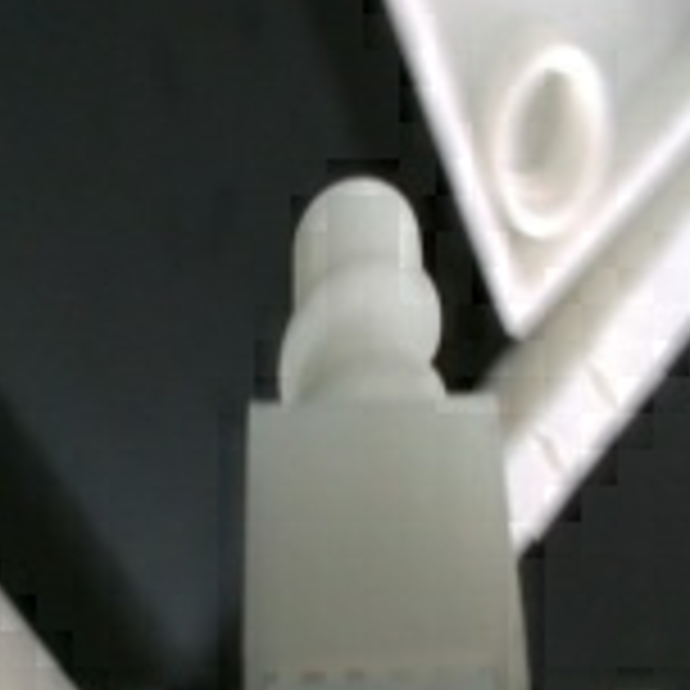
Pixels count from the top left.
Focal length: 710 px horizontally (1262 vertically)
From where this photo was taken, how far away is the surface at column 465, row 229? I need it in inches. Approx. 9.9 inches
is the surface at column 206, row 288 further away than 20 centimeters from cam Yes
